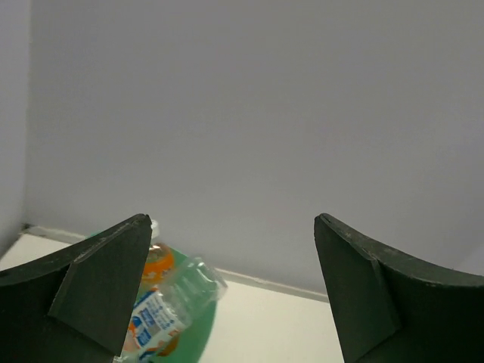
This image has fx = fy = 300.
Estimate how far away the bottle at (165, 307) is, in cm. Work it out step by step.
Real size: about 6.6 cm
Endpoints: (150, 289), (184, 329)
Apparent size = sqrt((184 - 150)^2 + (329 - 289)^2) = 52 px
Depth = focal length * real size / apparent size = 300 * 6.6 / 52 = 38.1 cm
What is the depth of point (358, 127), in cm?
64.9
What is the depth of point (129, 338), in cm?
35.2
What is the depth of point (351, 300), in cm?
10.2
